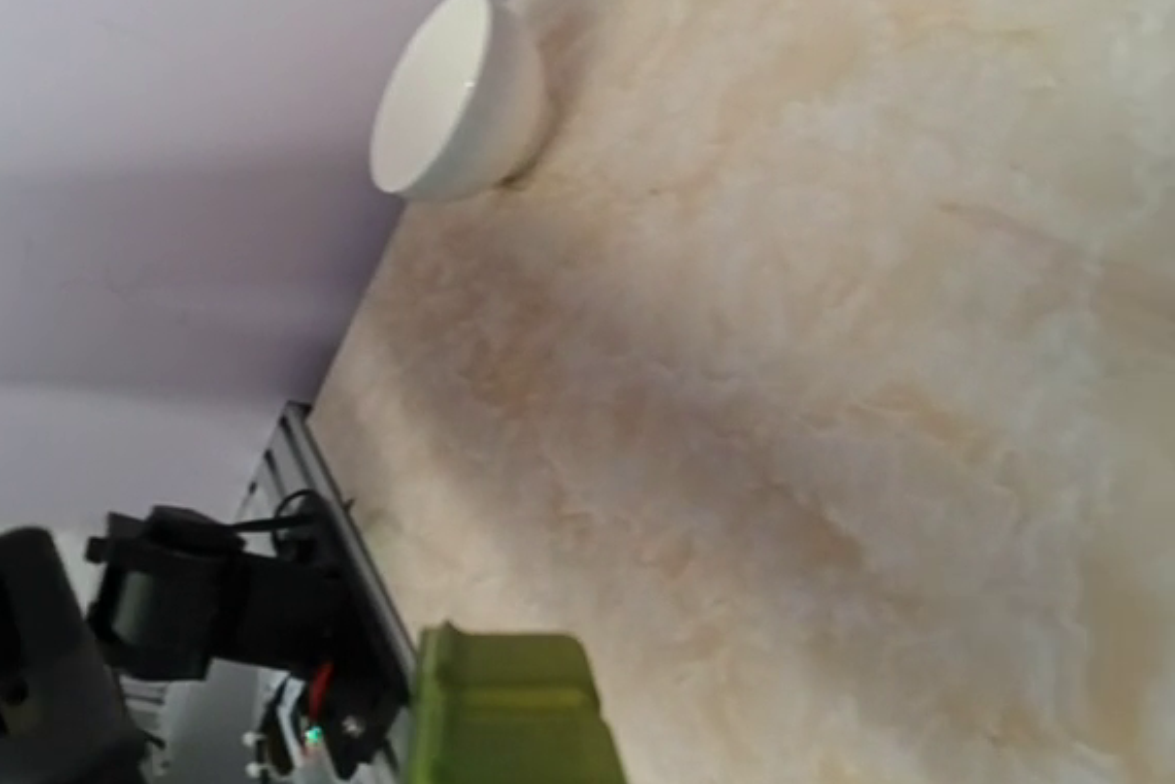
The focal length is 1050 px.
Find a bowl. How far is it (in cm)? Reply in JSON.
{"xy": [462, 122], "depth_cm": 51.1}
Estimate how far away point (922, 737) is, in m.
0.279
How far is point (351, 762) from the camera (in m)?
0.529
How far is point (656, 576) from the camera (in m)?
0.394
